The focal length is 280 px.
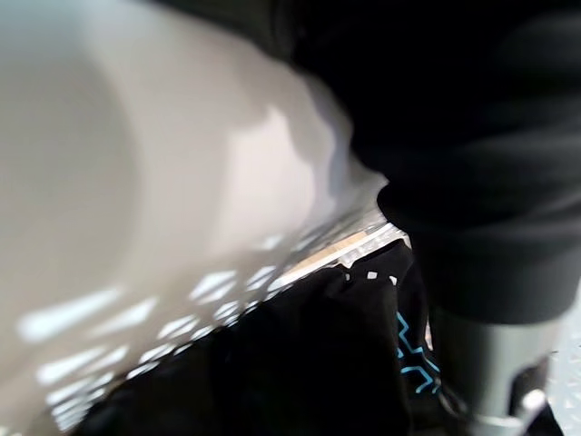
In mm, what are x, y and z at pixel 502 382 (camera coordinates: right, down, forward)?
(52, 37, 71)

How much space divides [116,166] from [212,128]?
0.01 meters

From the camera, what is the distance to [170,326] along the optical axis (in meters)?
0.09

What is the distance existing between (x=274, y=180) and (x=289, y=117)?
0.043ft

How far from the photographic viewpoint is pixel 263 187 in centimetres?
5.9

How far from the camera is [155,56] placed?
32mm

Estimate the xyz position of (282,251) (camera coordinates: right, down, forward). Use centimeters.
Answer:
(-0.4, 0.5, 9.0)

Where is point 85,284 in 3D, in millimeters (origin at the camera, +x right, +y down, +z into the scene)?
(-37, 9, 50)

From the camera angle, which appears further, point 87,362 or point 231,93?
point 87,362

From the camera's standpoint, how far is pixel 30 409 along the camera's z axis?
0.08m

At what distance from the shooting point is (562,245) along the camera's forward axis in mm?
53

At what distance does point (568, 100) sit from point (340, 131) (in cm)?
3.8

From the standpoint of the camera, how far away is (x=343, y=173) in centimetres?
7.6

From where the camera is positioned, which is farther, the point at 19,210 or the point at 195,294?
the point at 195,294

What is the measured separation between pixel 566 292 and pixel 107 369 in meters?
0.12

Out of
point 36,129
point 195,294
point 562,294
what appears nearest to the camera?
point 36,129

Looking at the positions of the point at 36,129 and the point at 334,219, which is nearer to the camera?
the point at 36,129

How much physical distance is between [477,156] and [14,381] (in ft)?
0.35

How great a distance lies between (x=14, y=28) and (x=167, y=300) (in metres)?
0.06

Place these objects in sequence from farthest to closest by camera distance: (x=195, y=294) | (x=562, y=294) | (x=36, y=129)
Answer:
(x=195, y=294)
(x=562, y=294)
(x=36, y=129)

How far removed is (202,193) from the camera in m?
0.05

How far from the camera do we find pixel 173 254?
0.06 m

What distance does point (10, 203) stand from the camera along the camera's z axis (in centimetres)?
3.3
